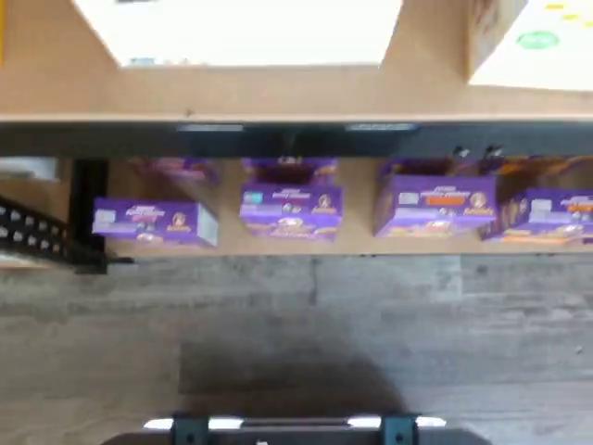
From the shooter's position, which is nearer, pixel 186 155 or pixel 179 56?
pixel 179 56

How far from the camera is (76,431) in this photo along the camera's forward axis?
988 mm

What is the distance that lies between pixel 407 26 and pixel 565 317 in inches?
33.55

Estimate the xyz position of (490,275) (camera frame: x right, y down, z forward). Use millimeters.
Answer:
(338, 78, 1019)

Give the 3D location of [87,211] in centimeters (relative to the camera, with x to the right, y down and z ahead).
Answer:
(-35.3, -3.4, 91.3)

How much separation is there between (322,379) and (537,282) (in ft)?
1.40

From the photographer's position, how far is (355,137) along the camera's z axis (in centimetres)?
33.2

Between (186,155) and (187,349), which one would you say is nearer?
(186,155)

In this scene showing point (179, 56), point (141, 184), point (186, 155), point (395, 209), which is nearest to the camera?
point (179, 56)

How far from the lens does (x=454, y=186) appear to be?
0.76 m

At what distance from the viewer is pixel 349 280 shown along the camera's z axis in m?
1.02

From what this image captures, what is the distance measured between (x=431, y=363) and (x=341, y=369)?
160mm

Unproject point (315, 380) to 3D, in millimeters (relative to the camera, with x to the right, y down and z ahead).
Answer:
(20, 263, 995)

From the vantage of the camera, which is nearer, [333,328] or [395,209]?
[395,209]

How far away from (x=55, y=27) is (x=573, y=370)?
3.228ft

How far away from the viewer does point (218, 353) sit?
100.3 cm

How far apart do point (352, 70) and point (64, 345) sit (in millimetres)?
889

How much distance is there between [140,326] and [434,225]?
55.4cm

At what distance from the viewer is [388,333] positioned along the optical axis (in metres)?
1.00

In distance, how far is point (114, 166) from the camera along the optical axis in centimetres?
98.3

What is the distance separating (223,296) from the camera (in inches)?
40.09

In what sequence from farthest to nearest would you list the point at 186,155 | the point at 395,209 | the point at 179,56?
the point at 395,209, the point at 186,155, the point at 179,56

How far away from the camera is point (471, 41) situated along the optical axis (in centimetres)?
30.0
